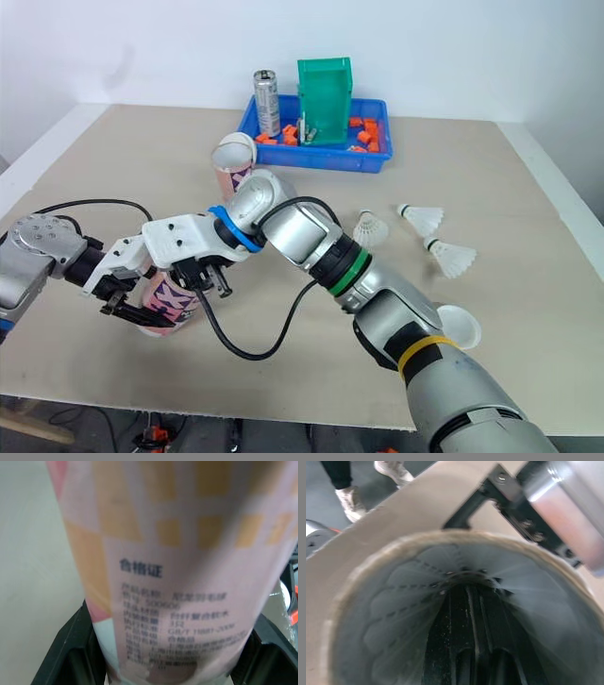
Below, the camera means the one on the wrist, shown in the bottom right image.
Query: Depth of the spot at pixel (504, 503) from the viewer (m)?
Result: 0.098 m
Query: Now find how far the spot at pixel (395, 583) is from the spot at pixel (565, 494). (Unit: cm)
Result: 6.8 cm
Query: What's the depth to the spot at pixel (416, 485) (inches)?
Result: 8.9 in
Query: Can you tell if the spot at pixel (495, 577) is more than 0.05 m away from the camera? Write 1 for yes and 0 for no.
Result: 1
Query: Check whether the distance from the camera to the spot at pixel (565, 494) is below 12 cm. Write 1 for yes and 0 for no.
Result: 1
